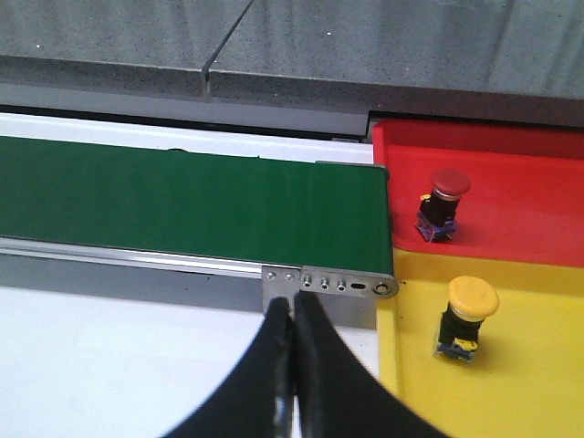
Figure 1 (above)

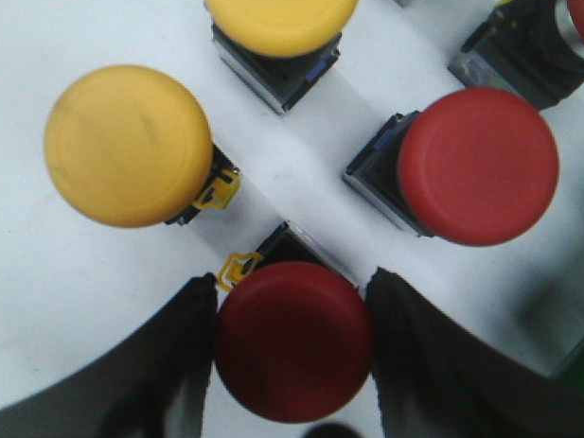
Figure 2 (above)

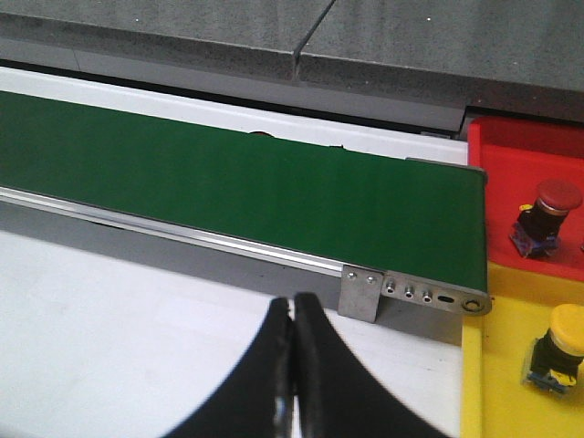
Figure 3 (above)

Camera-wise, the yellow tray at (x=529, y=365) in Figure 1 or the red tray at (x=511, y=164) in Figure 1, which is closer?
the yellow tray
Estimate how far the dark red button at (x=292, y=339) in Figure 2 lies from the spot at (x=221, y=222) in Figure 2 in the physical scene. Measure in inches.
3.2 inches
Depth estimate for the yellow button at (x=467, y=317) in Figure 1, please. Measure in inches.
13.4 inches
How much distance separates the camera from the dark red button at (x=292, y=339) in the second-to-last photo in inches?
4.3 inches
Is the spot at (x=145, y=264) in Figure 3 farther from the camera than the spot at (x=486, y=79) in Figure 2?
yes
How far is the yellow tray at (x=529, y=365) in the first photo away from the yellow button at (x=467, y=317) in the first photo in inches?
3.7 inches
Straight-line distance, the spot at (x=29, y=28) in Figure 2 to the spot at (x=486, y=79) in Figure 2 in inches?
6.8 inches
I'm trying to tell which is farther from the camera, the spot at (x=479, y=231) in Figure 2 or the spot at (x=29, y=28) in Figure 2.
the spot at (x=29, y=28) in Figure 2
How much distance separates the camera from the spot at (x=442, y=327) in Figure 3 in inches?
15.5 inches
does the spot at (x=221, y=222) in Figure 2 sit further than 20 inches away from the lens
no
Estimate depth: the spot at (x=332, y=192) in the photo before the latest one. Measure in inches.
7.2 inches
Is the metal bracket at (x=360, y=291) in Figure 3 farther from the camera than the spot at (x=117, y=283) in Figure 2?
yes
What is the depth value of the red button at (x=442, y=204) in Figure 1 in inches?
17.8 inches
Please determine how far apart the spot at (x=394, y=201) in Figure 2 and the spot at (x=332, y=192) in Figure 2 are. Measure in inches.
1.5 inches
